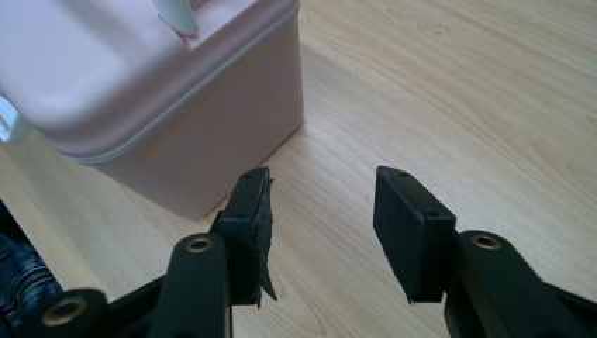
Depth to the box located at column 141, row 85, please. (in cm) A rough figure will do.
13 cm

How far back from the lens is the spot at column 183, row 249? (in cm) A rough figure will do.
7 cm

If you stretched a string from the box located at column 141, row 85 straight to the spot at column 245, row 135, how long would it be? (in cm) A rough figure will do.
10 cm

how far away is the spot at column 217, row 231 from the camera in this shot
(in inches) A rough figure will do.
3 in

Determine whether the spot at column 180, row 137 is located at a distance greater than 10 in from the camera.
no

